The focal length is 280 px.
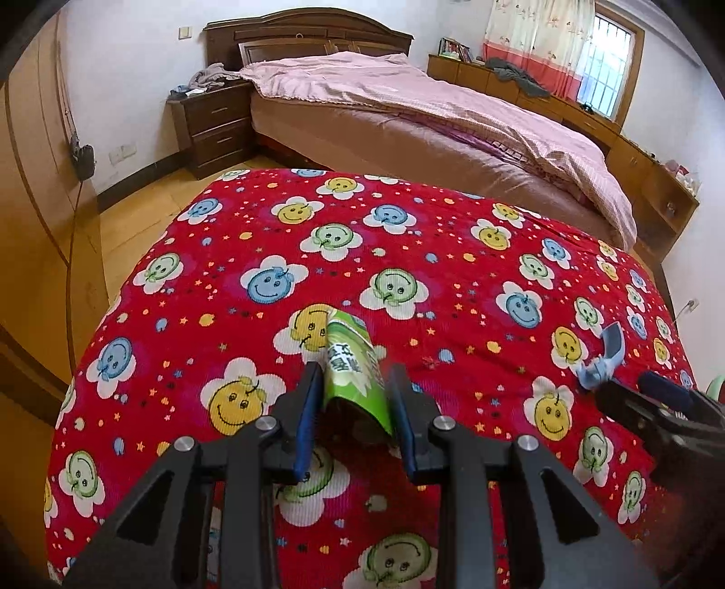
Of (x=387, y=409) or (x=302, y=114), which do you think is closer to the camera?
(x=387, y=409)

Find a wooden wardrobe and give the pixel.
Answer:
(36,181)

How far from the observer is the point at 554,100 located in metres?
1.75

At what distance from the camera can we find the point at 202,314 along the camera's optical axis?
140 millimetres

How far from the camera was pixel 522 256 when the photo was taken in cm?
20.0

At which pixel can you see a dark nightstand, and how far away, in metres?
(213, 127), 1.173 metres

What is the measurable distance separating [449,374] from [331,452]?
6.9 cm

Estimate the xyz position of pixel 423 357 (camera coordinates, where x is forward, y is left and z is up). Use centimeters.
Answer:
(13.7, -3.3, -2.9)

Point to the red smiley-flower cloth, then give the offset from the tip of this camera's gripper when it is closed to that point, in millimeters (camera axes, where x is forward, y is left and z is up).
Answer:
[408, 254], offset (55, -33, 65)

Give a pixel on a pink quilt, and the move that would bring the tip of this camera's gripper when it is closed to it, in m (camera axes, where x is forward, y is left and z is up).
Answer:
[431, 104], offset (0.674, -0.260, 0.739)

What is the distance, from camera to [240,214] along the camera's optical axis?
0.659ft

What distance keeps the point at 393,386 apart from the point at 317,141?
4.111ft

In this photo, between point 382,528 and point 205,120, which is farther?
point 205,120

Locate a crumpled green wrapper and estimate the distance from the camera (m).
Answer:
(356, 372), 0.094 m

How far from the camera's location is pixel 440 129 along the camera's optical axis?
0.77 m

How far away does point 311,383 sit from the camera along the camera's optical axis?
9.8 centimetres

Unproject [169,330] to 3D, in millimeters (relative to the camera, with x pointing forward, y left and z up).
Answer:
(130, 107, -18)

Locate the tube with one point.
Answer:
(605,358)

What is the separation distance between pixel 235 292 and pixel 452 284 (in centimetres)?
13.4

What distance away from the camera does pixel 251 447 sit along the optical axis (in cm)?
6.4

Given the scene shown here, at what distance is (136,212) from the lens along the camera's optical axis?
1.13m

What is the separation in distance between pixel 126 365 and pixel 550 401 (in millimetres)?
237

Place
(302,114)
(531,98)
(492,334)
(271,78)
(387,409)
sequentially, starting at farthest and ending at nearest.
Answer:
(531,98) → (271,78) → (302,114) → (492,334) → (387,409)
